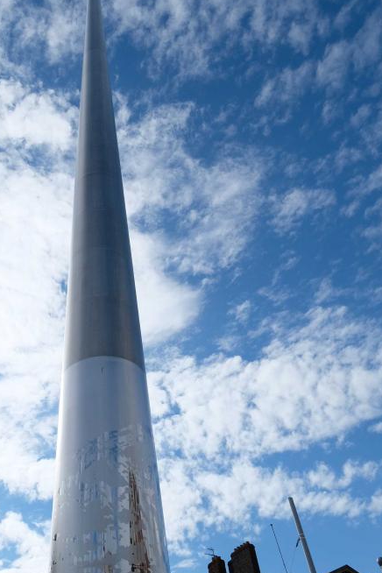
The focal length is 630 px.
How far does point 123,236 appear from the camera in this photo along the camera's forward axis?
9918 millimetres

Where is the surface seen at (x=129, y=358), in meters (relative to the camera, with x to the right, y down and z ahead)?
(-0.80, 0.93, 8.09)

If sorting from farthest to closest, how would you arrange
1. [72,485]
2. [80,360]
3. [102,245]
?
[102,245] → [80,360] → [72,485]

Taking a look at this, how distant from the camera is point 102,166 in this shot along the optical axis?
1111cm

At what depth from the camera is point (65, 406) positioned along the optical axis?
7693 millimetres

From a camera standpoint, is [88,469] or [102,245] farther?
[102,245]

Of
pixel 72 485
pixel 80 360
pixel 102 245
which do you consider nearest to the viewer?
pixel 72 485

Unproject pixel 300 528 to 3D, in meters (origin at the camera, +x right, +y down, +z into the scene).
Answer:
(4.17, 9.24, 24.08)

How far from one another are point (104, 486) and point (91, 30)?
42.9 feet

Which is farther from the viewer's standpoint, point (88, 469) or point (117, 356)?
point (117, 356)

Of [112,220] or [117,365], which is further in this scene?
[112,220]

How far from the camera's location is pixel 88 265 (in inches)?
361

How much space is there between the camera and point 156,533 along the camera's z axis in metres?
6.65

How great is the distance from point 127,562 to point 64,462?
1.45m

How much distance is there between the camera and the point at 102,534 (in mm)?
6245

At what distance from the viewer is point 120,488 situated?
6.66 metres

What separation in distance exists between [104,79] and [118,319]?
25.4ft

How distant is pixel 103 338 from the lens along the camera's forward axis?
8.11m

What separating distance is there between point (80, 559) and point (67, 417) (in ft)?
5.91

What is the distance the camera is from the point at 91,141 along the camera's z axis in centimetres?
1186

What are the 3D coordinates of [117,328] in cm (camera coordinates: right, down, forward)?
(-97, 56, 830)

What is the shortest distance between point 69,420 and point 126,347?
1272mm

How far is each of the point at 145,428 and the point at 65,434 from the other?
0.96 m
